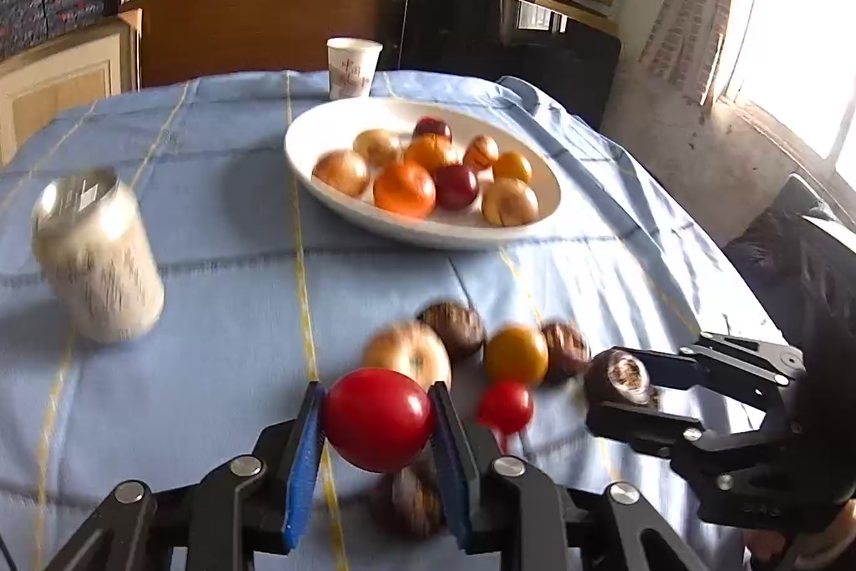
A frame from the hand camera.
If you crop this photo a little at a time from the bottom edge, which of the red tomato seen at (377, 419) or the paper cup seen at (353, 69) gets cut off first?
Answer: The red tomato
With a horizontal ruler's zero at the left edge of the photo, which has the smaller reading, the orange-yellow fruit seen at (514, 354) or the paper cup seen at (353, 69)?
Answer: The paper cup
To make the dark brown fruit seen at (410, 503) as far from the camera as the paper cup seen at (353, 69), which way would the dark brown fruit seen at (410, 503) need to move, away from the camera or toward the camera?
Answer: Away from the camera
